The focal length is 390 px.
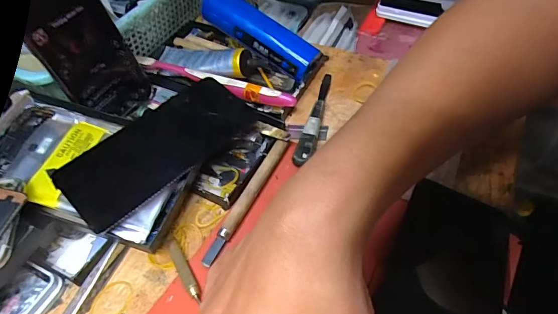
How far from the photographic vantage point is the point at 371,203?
0.170 meters

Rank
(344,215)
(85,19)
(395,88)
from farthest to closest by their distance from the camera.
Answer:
(85,19) > (395,88) > (344,215)

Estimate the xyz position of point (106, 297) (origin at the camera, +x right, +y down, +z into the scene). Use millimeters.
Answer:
(-125, 102, 280)

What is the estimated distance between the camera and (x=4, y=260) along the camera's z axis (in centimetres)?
24.3

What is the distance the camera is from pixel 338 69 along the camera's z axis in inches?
16.54

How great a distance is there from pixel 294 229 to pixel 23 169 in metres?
0.240

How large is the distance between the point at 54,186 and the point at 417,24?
0.450 metres

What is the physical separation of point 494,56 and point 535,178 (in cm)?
39.1

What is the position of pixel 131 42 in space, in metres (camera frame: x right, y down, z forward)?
(-0.154, -0.119, 0.401)

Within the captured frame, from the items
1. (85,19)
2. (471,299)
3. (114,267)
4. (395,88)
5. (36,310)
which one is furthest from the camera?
(471,299)

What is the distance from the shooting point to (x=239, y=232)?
0.299 meters

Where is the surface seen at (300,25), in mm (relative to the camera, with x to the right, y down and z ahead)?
(36, -223, 652)

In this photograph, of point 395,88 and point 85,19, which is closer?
point 395,88

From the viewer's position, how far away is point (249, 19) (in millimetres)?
390

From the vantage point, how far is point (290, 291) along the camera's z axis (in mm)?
161

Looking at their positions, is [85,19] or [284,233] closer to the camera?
[284,233]

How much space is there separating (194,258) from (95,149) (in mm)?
118

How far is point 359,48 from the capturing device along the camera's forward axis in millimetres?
508

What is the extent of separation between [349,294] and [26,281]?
241mm

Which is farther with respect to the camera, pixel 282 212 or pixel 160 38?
pixel 160 38

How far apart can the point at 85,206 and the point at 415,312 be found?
354 mm

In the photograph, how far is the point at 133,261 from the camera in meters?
0.296

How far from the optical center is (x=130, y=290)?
283mm
